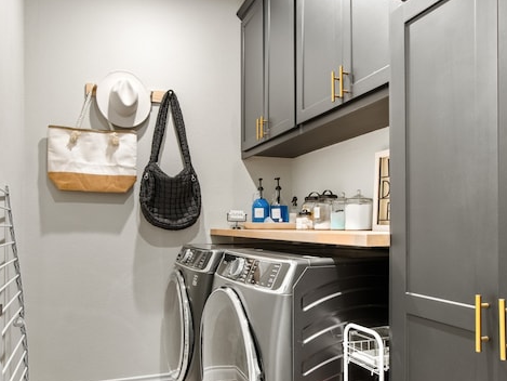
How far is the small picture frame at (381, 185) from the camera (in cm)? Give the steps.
Edges: (381, 150), (381, 230)
Real span ≈ 36.7 cm
Span in the image = 230 - 150 = 80 px
Focal length ≈ 450 px
Distance = focal length × real span / span in the image = 450 × 36.7 / 80 = 206.4 cm
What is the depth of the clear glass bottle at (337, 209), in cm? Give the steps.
Edges: (341, 193), (341, 230)
Real span ≈ 17.4 cm
Span in the image = 230 - 193 = 37 px
Distance = focal length × real span / span in the image = 450 × 17.4 / 37 = 211.6 cm
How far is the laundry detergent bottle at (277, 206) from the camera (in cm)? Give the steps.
Edges: (279, 177), (279, 222)
Real span ≈ 30.1 cm
Span in the image = 222 - 177 = 45 px
Distance = focal length × real span / span in the image = 450 × 30.1 / 45 = 301.0 cm
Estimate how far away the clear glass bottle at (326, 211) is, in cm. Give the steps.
Edges: (328, 189), (320, 229)
Real span ≈ 21.4 cm
Span in the image = √((328 - 320)² + (229 - 189)²) = 41 px
Distance = focal length × real span / span in the image = 450 × 21.4 / 41 = 234.9 cm
